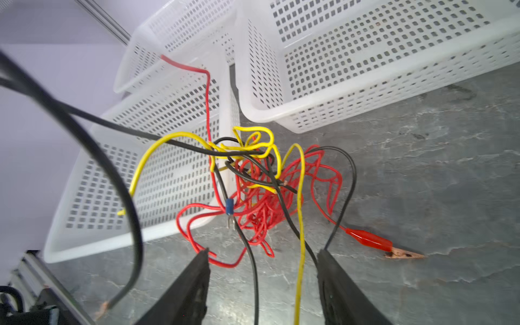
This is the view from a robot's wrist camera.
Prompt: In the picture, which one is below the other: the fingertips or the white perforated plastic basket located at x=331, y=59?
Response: the fingertips

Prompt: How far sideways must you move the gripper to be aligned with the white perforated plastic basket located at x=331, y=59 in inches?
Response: right: 4.7 in

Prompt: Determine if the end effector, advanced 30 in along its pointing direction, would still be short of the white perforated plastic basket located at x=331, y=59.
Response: no

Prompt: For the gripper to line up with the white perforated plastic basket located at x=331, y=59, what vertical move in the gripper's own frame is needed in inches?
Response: up: 3.4 in

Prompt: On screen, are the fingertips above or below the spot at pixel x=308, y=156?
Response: below

